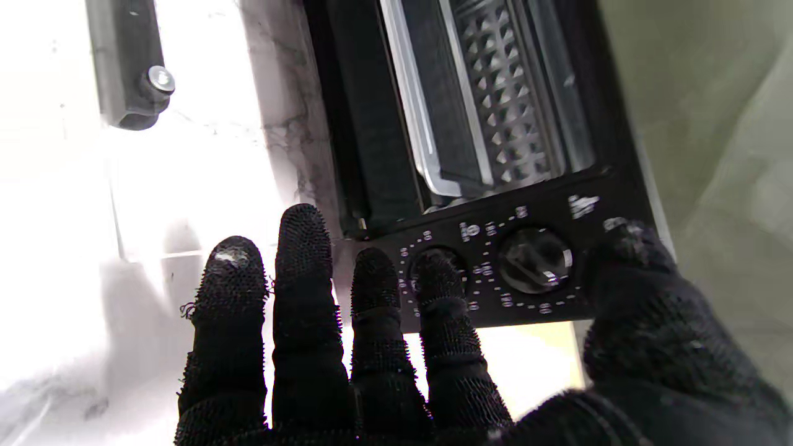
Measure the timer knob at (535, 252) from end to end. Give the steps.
Actual span ~ 3.5 cm
Edge pixels: (535, 228), (535, 293)
Span in pixels = 293 - 228 = 65 px
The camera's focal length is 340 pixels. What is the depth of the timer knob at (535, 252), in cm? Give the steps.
Distance = focal length * actual span / span in pixels = 340 * 3.5 / 65 = 18.3 cm
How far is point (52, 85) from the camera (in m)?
0.132
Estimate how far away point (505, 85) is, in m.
0.353
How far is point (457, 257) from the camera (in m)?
0.203
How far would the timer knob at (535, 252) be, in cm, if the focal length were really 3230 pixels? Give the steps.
Distance = focal length * actual span / span in pixels = 3230 * 3.5 / 65 = 173.9 cm
